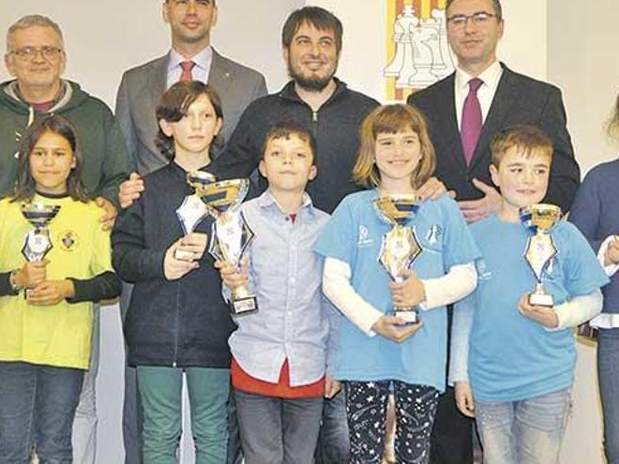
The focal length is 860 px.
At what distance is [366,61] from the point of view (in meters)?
4.54

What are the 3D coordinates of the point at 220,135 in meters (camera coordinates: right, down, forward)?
(-0.39, -0.42, 3.80)

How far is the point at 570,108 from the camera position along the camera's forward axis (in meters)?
4.96

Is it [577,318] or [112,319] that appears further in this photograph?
[112,319]

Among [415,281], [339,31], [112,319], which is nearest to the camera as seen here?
[415,281]

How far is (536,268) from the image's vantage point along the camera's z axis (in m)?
3.05

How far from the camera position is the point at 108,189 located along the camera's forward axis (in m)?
3.81

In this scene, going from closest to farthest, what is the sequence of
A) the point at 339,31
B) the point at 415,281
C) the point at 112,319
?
the point at 415,281
the point at 339,31
the point at 112,319

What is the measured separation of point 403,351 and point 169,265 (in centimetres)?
90

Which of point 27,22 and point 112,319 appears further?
point 112,319

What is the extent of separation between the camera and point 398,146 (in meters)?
3.18

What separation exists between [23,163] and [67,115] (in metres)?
0.52

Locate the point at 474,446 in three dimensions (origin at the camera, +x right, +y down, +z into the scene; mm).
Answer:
(703, 918, 3674)

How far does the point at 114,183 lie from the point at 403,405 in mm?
1651

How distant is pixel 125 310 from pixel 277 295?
3.98ft

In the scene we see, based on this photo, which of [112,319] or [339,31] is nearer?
[339,31]

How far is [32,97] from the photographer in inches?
158

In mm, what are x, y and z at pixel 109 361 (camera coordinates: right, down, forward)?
(-1146, 741, 4995)

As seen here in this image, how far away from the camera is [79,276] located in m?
3.49

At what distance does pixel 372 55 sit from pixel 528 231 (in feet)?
5.73

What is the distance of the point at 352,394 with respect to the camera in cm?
307

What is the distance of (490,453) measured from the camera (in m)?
3.10

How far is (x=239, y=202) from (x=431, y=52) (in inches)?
71.6
